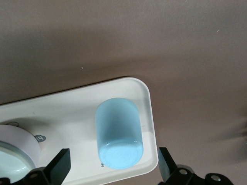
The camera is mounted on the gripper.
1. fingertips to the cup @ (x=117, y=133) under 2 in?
Yes
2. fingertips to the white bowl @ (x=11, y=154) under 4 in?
No
